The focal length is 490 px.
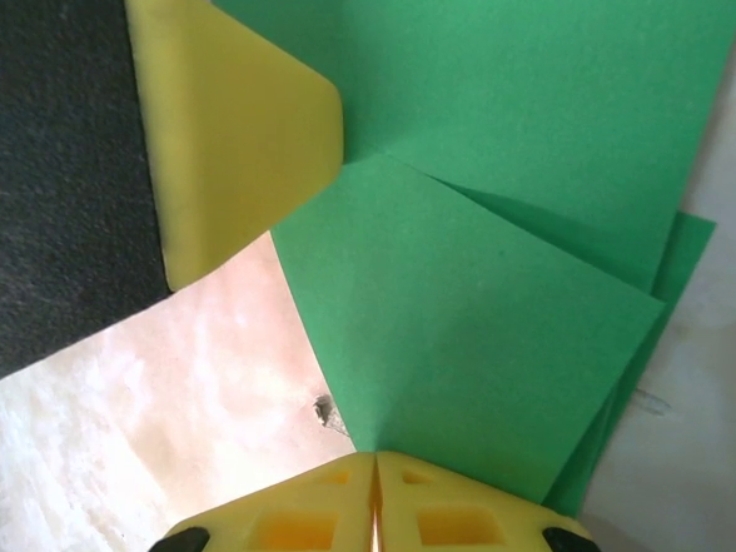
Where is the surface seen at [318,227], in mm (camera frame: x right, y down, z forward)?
(-9, -9, 94)

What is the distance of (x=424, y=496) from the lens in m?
0.071

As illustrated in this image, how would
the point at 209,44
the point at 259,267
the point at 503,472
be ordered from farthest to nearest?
the point at 259,267
the point at 503,472
the point at 209,44

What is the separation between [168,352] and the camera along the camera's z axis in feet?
0.441

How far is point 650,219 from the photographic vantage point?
0.198ft

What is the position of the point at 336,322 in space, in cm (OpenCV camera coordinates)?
(-0.6, 0.9, 9.5)

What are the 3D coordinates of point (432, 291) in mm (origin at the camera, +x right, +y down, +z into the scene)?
(11, 2, 81)

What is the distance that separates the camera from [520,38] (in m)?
0.067

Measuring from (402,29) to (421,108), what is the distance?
1.3 centimetres

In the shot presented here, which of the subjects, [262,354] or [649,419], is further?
[262,354]

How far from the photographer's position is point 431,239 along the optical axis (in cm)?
8.0

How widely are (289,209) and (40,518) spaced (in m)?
0.236

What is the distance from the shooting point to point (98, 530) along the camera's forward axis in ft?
0.601

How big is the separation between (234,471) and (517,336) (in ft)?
0.281

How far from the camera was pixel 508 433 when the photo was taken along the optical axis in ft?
0.246

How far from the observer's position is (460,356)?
7.9cm

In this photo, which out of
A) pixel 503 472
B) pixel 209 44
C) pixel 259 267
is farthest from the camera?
pixel 259 267

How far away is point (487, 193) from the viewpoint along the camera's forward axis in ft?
0.239

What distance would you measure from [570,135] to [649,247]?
0.058 feet

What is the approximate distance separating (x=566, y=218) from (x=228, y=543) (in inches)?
2.39

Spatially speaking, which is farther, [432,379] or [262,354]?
[262,354]

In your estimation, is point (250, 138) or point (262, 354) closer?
point (250, 138)

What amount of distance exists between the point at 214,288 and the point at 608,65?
9.2 centimetres
